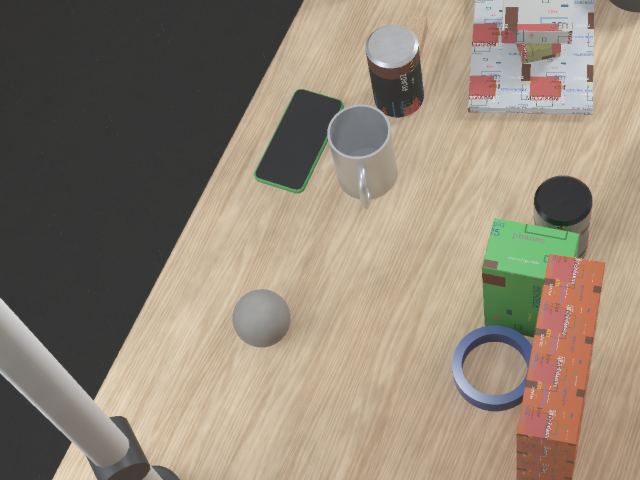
measured distance the mug @ (x=359, y=140) to the box @ (x=519, y=271) - 0.35 m
the mug @ (x=359, y=140) distance from lens - 1.64 m
the box @ (x=519, y=271) distance from lens - 1.37 m
dist the ball @ (x=261, y=318) to point (x=213, y=181) - 0.25 m
sensor-to-ball @ (x=261, y=318) distance - 1.50 m
point (x=213, y=181) depth value - 1.67 m
point (x=455, y=373) depth value - 1.48 m
